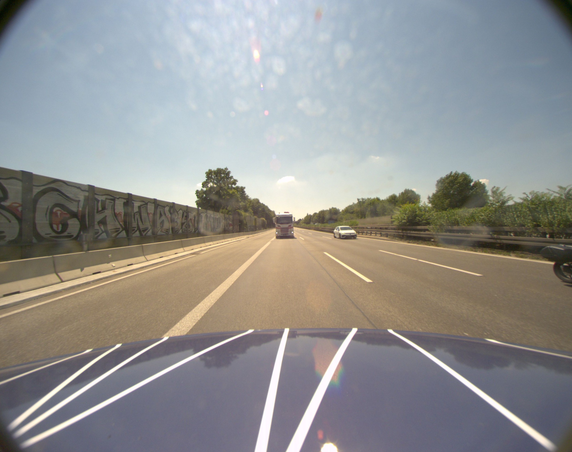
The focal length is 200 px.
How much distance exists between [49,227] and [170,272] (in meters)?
3.95

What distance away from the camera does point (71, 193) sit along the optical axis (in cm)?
742

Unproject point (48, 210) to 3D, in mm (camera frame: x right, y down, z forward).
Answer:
(-7985, -584, 6728)

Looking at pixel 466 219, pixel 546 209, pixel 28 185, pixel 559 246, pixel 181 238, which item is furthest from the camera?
pixel 181 238

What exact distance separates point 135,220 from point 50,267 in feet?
17.4

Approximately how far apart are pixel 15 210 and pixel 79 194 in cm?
201

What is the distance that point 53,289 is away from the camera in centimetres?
553

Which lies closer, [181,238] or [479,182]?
[181,238]

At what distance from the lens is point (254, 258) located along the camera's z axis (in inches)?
427

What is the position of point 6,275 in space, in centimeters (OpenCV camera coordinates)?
(-668, 111, 477)

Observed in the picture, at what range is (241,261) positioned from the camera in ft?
32.1

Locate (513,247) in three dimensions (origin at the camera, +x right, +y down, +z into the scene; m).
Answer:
(9.54, 0.80, 8.45)

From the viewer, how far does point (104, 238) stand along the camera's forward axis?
877cm

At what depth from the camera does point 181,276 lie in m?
7.26

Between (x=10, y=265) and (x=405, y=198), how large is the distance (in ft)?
269

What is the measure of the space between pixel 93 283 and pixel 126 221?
4564 mm

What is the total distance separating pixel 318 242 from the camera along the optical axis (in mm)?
19909

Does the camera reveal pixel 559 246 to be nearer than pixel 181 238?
Yes

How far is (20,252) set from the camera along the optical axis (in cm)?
600

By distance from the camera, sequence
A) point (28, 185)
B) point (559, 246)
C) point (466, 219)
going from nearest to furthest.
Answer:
1. point (28, 185)
2. point (559, 246)
3. point (466, 219)

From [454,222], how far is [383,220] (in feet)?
178

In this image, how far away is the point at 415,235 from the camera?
15.0 m

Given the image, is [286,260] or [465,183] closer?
[286,260]
